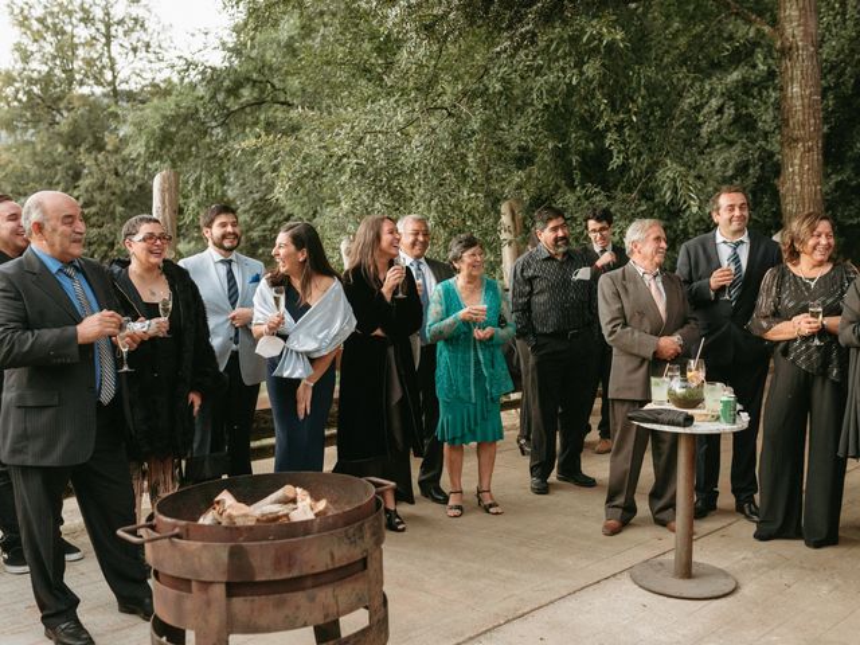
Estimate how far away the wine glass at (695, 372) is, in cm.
420.7
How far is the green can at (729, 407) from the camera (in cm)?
407.0
